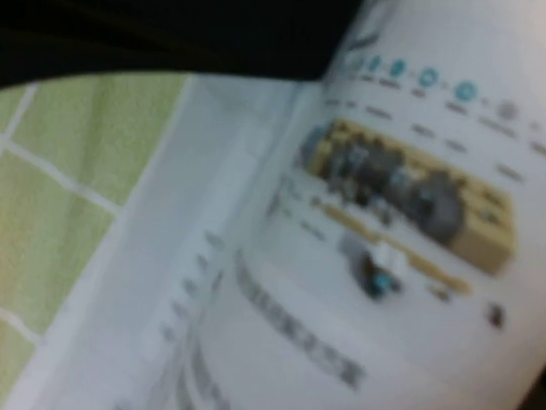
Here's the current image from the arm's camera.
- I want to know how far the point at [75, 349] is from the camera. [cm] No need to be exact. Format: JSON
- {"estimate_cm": 15}
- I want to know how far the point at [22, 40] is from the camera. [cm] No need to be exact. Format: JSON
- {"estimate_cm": 8}
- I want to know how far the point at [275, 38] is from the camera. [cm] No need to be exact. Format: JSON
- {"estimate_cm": 10}
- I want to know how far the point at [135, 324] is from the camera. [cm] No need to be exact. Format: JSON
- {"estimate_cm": 15}
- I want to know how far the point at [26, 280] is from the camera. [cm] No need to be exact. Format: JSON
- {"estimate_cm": 16}
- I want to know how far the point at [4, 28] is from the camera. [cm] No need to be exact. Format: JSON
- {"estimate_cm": 8}
